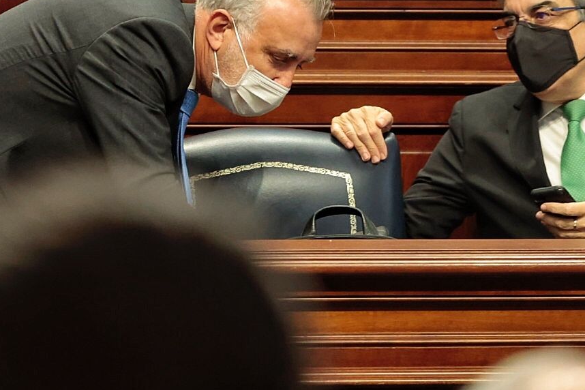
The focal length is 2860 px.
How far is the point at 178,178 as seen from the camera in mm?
4904

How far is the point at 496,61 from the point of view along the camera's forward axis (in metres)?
6.68

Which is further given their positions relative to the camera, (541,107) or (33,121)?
(541,107)

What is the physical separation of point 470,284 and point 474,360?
0.11 m

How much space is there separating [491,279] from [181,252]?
3162 millimetres

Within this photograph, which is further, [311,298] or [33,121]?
[33,121]

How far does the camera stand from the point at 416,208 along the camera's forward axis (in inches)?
241

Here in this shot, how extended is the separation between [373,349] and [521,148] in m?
2.04

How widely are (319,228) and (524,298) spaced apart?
53.7 inches

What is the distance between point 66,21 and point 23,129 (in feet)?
0.63

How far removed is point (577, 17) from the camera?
6159mm

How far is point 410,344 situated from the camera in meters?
4.10

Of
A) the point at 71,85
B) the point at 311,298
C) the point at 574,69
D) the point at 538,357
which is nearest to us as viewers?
the point at 538,357

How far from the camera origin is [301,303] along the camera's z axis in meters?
1.18

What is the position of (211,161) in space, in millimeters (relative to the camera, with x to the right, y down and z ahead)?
(-156, -64, 5473)

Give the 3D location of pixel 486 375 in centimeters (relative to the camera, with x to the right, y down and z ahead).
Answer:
(28, 26, 405)

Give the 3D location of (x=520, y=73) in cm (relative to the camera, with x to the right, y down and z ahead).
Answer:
(49, -26, 609)

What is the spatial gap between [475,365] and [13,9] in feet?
4.29

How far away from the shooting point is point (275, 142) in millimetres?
5525

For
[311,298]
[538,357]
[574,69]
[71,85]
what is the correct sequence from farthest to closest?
[574,69] → [71,85] → [311,298] → [538,357]

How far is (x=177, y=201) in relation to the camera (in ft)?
3.34

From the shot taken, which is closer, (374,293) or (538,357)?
(538,357)

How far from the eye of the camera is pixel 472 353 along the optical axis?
4086 millimetres
